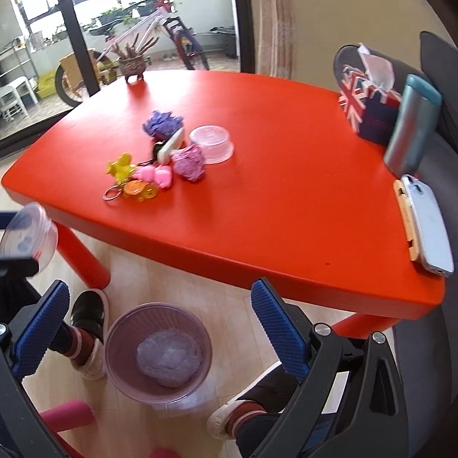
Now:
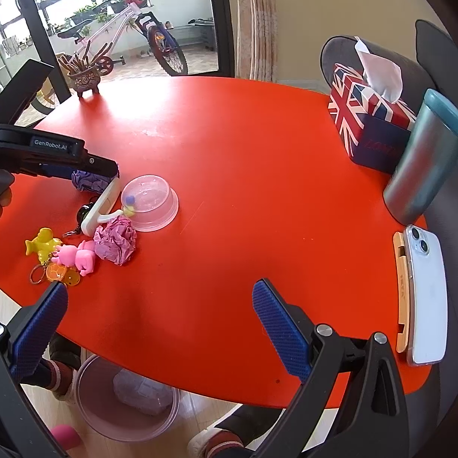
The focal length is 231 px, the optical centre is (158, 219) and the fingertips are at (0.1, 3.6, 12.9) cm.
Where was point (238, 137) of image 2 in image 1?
[269, 113]
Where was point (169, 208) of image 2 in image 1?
[227, 147]
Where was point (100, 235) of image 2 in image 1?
[179, 156]
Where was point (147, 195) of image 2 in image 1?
[212, 135]
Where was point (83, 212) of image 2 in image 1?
[157, 147]
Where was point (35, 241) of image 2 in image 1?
[115, 164]
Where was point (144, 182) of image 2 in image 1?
[207, 129]
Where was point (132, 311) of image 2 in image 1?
[206, 212]
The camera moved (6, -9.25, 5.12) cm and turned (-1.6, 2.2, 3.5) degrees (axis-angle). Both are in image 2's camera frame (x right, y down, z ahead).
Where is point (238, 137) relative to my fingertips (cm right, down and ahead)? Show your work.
In image 1: (269, 113)
Lens distortion: too large to triangulate
Depth ≈ 28.7 cm
Right of the camera ≈ 10.9 cm
Down from the camera ≈ -11.1 cm
Offset = (right, down, depth) − fingertips = (10.9, -11.1, 28.7) − (0.1, 3.6, 12.9) = (10.8, -14.7, 15.8) cm
Is that point where the fingertips would close? no
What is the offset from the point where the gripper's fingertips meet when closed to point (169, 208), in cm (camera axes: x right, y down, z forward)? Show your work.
In image 1: (227, 147)
Lens distortion: too large to triangulate
Depth ≈ 22.2 cm
Right of the camera = (x − centre x) × depth ÷ focal length = (169 − 158) × 22.2 ÷ 231 = 1.1 cm
Down from the camera = (y − centre y) × depth ÷ focal length = (208 − 219) × 22.2 ÷ 231 = -1.1 cm
Offset = (right, down, depth) − fingertips = (1.1, -1.1, 22.2) − (0.1, 3.6, 12.9) = (1.0, -4.7, 9.3) cm
Is that point where the fingertips would close? no
